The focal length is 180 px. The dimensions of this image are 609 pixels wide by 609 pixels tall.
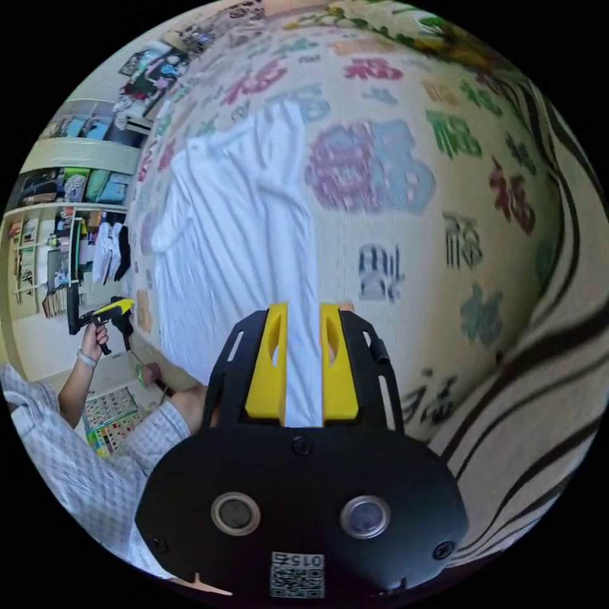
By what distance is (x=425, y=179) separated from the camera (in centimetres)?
15.7

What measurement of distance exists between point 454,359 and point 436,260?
0.431 ft

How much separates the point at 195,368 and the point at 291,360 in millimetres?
281

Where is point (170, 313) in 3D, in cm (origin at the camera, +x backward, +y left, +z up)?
(-39.1, 34.9, -1.2)

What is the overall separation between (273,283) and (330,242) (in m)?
0.10

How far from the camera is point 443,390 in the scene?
19.1 centimetres

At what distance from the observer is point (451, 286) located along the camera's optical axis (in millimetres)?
173

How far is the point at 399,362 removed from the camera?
210 mm

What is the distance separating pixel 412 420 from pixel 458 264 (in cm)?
23.1

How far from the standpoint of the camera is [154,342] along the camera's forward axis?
1.545ft

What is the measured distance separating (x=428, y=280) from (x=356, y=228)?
0.11 meters

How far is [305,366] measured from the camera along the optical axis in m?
0.26

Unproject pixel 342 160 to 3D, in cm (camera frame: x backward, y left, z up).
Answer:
(-18.5, -5.2, 19.6)

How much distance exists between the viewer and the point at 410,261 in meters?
0.19

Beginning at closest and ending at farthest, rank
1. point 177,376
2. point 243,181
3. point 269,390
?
point 269,390
point 243,181
point 177,376

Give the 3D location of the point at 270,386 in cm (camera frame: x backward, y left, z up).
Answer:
(-6.7, 1.3, -3.1)

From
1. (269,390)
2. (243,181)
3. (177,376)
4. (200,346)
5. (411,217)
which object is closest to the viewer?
(269,390)

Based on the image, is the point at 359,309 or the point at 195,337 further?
the point at 195,337

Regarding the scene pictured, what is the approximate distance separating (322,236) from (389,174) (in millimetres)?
121

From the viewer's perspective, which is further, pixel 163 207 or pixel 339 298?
pixel 163 207

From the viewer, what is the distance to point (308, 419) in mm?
274

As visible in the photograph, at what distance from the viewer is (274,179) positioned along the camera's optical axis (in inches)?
8.83

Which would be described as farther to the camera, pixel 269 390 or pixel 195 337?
pixel 195 337
